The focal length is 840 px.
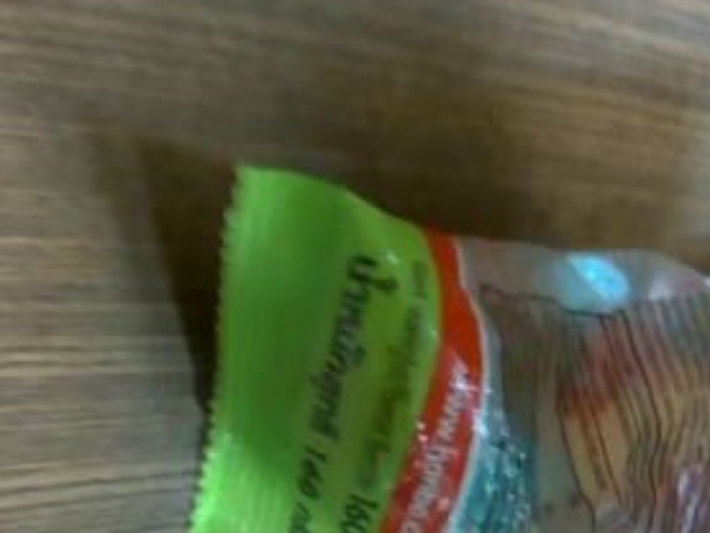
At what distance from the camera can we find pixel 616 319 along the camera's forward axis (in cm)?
12.7

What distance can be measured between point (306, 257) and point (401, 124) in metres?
0.03

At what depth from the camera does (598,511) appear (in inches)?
4.72

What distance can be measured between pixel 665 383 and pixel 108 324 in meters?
0.08

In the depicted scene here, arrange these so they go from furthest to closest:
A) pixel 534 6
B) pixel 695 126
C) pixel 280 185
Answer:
pixel 695 126, pixel 534 6, pixel 280 185

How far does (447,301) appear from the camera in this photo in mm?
113

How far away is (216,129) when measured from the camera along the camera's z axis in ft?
0.38

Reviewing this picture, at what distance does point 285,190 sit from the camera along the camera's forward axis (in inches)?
4.39

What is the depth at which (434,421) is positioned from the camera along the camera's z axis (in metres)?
0.11

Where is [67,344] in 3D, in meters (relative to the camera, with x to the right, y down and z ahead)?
(-0.040, 0.011, 0.111)

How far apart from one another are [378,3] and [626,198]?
66 mm

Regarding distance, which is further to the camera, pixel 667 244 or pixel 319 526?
pixel 667 244

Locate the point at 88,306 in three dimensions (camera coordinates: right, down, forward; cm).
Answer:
(-3.7, 0.5, 11.2)

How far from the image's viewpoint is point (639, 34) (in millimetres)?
152

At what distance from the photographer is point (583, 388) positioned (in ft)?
0.40

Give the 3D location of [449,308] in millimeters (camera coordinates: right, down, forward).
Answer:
(12, 6, 113)

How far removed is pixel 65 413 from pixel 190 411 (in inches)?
0.76

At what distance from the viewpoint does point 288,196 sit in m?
0.11

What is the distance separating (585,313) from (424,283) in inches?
1.11

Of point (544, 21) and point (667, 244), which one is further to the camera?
point (667, 244)

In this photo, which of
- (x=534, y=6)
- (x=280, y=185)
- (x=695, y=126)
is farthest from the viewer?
(x=695, y=126)

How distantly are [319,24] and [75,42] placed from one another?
3.4 centimetres
